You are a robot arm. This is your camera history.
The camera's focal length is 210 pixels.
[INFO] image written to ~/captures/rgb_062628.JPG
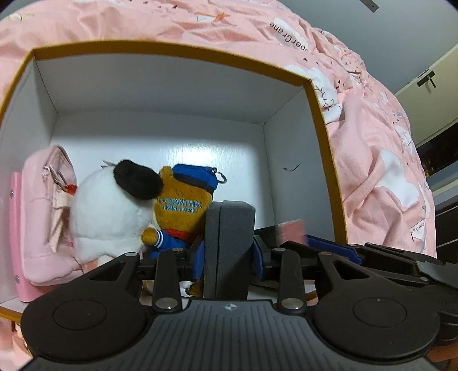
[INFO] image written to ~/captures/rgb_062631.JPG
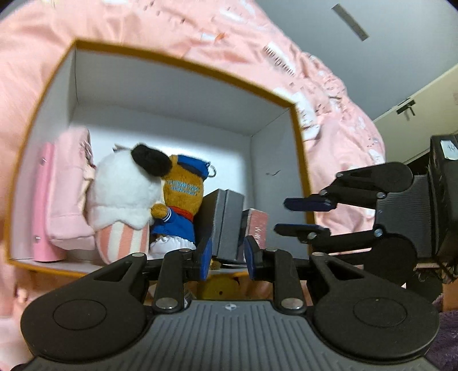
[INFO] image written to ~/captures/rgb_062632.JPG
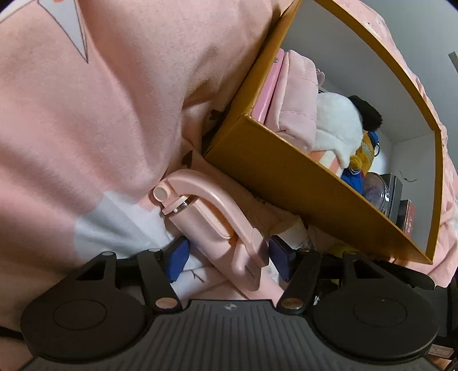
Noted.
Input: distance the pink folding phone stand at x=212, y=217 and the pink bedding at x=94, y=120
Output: The actual distance between the pink folding phone stand at x=212, y=217 and the pink bedding at x=94, y=120 is close to 8.4 cm.
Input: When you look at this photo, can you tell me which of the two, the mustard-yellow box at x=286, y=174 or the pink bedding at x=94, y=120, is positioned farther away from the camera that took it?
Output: In terms of distance to the camera, between the mustard-yellow box at x=286, y=174 and the pink bedding at x=94, y=120 the larger belongs to the mustard-yellow box.
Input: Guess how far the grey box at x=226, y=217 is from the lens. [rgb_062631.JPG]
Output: The distance between the lens and the grey box at x=226, y=217 is 22.1 cm.
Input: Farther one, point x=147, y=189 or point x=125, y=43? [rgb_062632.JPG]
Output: From the camera's viewpoint, the farther of point x=147, y=189 and point x=125, y=43 is point x=147, y=189.
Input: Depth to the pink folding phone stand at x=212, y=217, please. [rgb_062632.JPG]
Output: As far as I can tell, the pink folding phone stand at x=212, y=217 is 12.7 cm from the camera.
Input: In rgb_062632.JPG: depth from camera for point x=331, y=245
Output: The distance from the camera to point x=331, y=245 comes out to 24.3 cm.
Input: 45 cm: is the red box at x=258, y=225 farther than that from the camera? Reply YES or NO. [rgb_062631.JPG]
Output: NO
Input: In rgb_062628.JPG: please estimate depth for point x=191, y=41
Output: From where the picture was taken, point x=191, y=41 is about 28.8 cm away.
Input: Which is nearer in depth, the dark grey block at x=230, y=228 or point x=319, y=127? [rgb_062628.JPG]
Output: The dark grey block at x=230, y=228 and point x=319, y=127 differ in depth, and the closer of them is the dark grey block at x=230, y=228.
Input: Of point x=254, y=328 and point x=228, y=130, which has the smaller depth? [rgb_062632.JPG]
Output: Of point x=254, y=328 and point x=228, y=130, the lower depth value goes to point x=254, y=328.
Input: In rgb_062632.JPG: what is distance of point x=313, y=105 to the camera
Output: Relative to the camera, point x=313, y=105 sits at a depth of 14.4 cm.
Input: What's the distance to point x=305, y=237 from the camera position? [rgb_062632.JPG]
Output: Point x=305, y=237 appears at a camera distance of 20.3 cm.
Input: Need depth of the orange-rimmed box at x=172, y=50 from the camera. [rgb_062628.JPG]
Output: The orange-rimmed box at x=172, y=50 appears at a camera distance of 15.8 cm.
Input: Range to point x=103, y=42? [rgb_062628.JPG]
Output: The distance from the camera to point x=103, y=42 is 12.8 cm.
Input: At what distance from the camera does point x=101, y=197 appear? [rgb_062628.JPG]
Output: The picture puts point x=101, y=197 at a depth of 13.2 cm.
